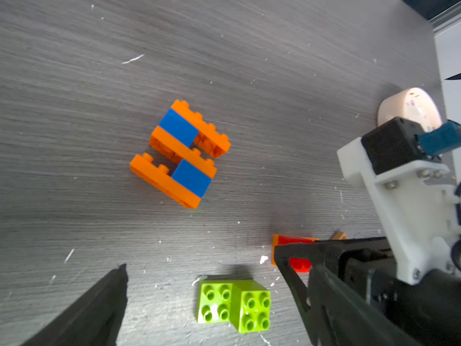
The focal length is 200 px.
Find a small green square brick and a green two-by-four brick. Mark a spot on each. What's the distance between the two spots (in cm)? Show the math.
Small green square brick: pixel (214, 295), depth ~ 18.3 cm
Green two-by-four brick: pixel (236, 301), depth ~ 18.3 cm
Offset across the image ~ 2.1 cm
Depth offset = 18.3 - 18.3 = 0.0 cm
Total distance = sqrt(offset across the image**2 + depth offset**2) = sqrt(2.1**2 + 0.0**2) = 2.1 cm
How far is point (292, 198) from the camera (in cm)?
25.1
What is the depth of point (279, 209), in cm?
24.1
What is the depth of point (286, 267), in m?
0.178
